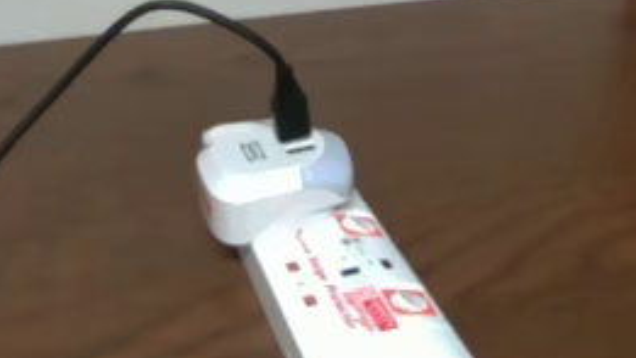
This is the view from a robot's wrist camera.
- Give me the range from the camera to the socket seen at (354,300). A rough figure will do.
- The estimated depth of the socket seen at (354,300) from the camera is 320 mm.
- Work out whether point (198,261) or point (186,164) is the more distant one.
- Ranking point (198,261) and point (186,164) by depth, the farther comes out as point (186,164).
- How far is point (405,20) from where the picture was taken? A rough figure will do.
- Judging by eye, point (405,20) is 637 mm from the camera.
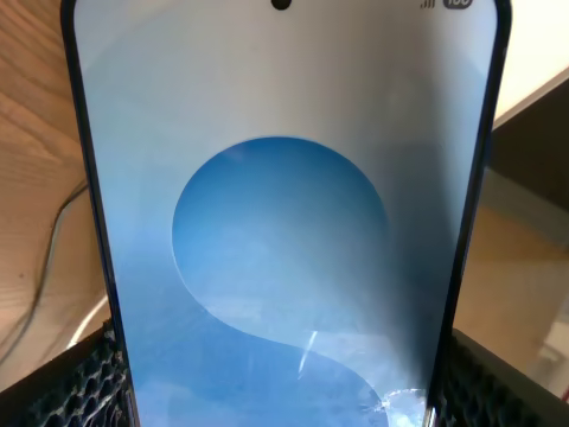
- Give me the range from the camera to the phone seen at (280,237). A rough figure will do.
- The estimated depth of the phone seen at (280,237) from the camera is 80 mm.
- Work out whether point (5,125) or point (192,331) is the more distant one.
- Ranking point (5,125) and point (192,331) by depth, the farther comes out as point (5,125).
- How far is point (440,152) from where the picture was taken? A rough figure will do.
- Judging by eye, point (440,152) is 72 mm from the camera.
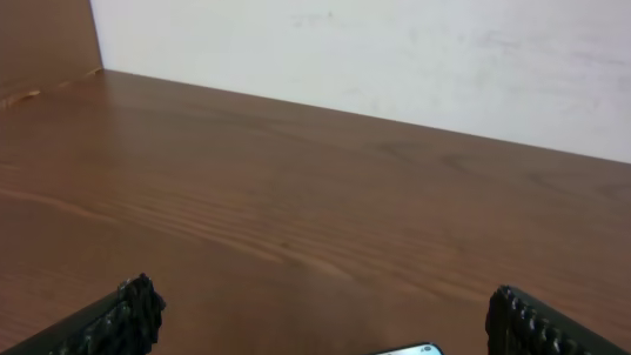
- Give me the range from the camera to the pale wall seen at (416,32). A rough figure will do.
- The estimated depth of the pale wall seen at (416,32) from the camera is 535 mm.
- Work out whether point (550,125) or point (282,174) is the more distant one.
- Ranking point (550,125) and point (282,174) by depth, the farther comes out as point (550,125).
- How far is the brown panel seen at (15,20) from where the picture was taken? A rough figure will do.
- Judging by eye, the brown panel seen at (15,20) is 525 mm from the camera.
